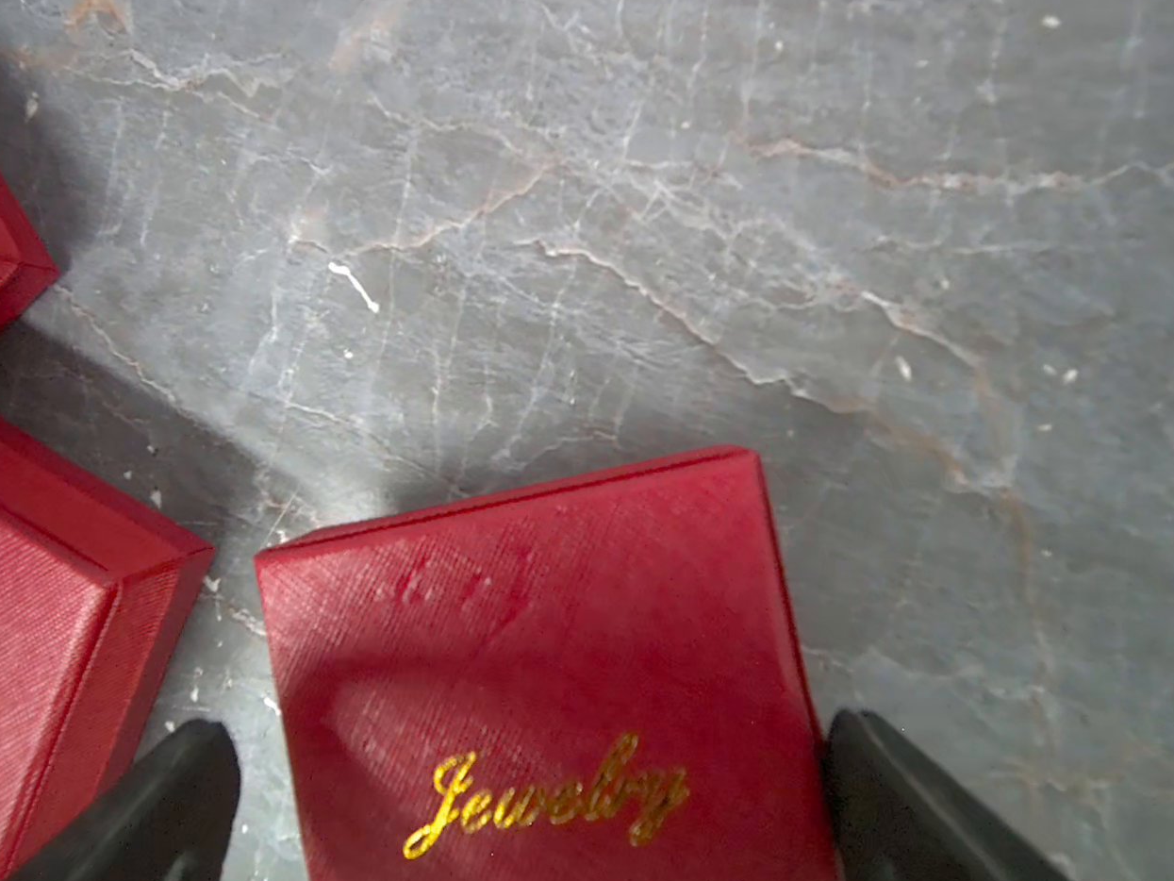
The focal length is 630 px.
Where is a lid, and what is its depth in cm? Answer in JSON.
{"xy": [523, 628], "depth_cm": 9.6}
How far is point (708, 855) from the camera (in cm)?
9.1
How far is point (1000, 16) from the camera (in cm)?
12.0
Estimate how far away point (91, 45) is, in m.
0.160
